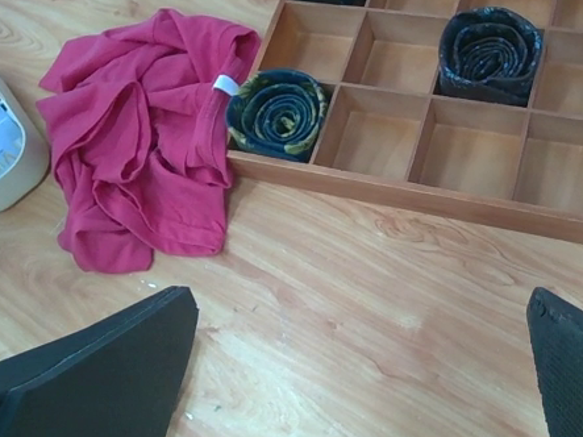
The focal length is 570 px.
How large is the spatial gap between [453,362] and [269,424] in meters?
0.157

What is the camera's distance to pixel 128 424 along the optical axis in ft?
0.385

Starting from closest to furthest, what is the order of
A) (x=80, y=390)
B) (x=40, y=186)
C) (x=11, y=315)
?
(x=80, y=390), (x=11, y=315), (x=40, y=186)

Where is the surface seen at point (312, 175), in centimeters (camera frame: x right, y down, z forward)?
(2.0, -3.7, 49.3)

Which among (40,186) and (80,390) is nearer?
(80,390)

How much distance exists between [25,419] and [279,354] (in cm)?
40.8

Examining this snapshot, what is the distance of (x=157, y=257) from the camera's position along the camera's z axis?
1.822 feet

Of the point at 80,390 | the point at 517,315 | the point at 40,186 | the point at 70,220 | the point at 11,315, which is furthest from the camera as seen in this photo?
the point at 40,186

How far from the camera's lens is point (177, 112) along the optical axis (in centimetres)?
57.1

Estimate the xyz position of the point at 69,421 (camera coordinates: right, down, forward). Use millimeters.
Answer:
(-35, 33, 97)

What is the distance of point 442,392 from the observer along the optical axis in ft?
1.409

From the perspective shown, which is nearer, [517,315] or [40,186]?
[517,315]

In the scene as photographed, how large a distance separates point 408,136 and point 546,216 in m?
0.154

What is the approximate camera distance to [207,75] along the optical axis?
59.7 centimetres

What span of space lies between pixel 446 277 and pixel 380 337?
7.4cm

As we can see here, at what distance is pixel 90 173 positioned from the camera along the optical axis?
556 millimetres

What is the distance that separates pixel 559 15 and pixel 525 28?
0.097 meters

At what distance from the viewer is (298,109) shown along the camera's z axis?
1.687 feet

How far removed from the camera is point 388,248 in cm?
48.6

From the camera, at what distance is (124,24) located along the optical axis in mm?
686

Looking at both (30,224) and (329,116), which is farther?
(30,224)

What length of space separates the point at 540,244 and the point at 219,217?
0.287 metres

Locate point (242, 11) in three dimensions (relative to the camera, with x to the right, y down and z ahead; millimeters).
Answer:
(-50, -228, 639)
